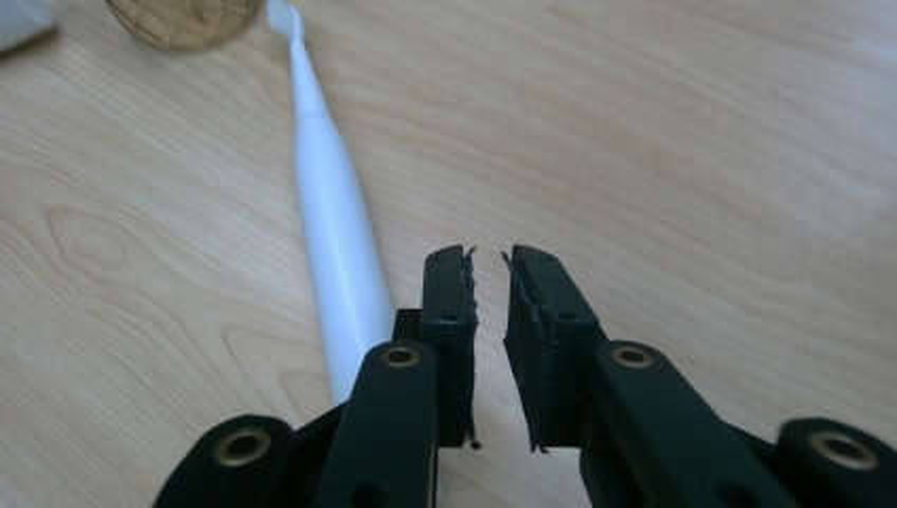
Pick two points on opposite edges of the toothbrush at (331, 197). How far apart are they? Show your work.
Physical size ~ 2.4 cm
Edges: (298, 203), (361, 192)
Size in pixels = sqrt((361 - 298)**2 + (203 - 192)**2) = 64 px
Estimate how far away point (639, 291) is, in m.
0.169
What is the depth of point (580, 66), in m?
0.223
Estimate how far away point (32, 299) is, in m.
0.170
